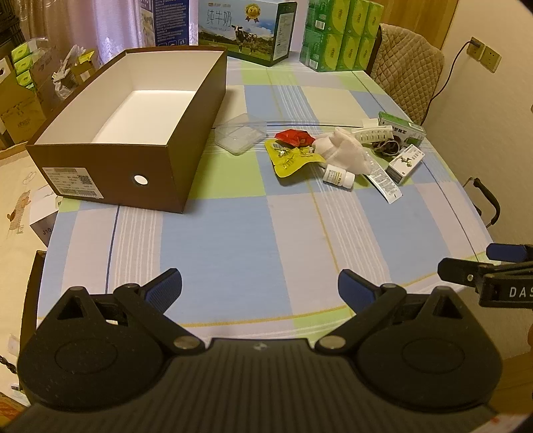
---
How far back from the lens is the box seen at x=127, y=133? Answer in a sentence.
I'd say 41.5 centimeters.
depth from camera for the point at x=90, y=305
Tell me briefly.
Depth: 6.9 centimeters.
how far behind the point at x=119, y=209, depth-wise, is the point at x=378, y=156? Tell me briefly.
12.9 centimeters.
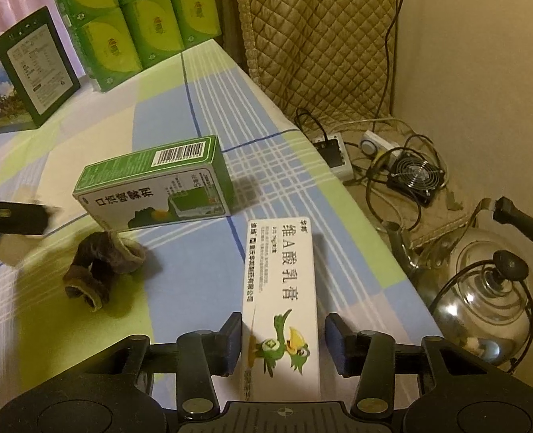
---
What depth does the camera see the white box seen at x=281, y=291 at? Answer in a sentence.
That's 13.6 centimeters.
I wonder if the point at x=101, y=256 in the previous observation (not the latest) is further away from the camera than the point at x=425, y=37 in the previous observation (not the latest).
nope
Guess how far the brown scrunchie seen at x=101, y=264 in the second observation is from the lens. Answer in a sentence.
The camera is 18.5 centimeters from the brown scrunchie seen at x=101, y=264 in the second observation.
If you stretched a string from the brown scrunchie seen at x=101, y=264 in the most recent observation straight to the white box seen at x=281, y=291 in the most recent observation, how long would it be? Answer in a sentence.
I'd say 13.2 centimeters.
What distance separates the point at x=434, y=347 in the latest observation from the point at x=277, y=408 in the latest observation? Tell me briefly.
Straight line: 5.1 centimeters.
